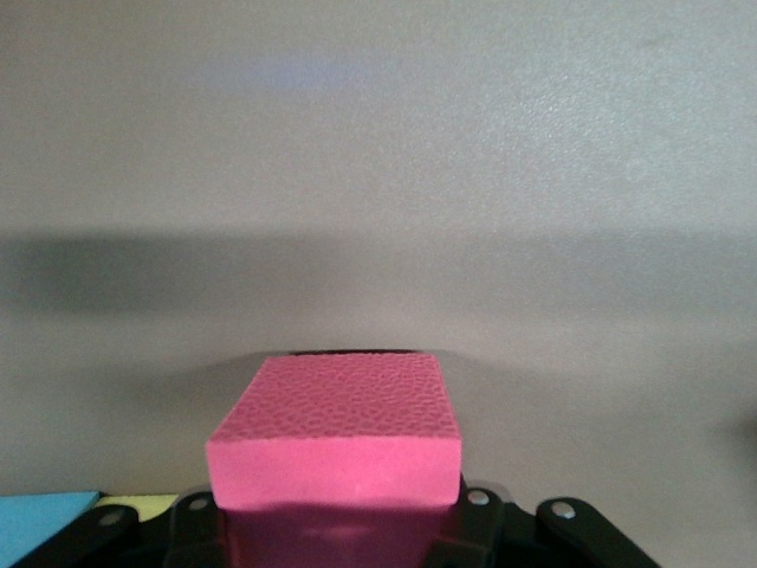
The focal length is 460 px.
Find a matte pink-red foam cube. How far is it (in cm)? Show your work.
Position in the image: (337, 440)
Edges: (213, 433), (458, 430)
Apparent span = √((458 − 213)² + (433 − 430)²) = 245 px
Real span ≈ 5.8 cm
Distance from the camera = focal length × real span ÷ apparent span = 460 × 5.8 ÷ 245 = 10.9 cm
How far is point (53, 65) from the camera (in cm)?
15.6
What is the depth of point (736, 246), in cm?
16.5
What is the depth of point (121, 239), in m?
0.167
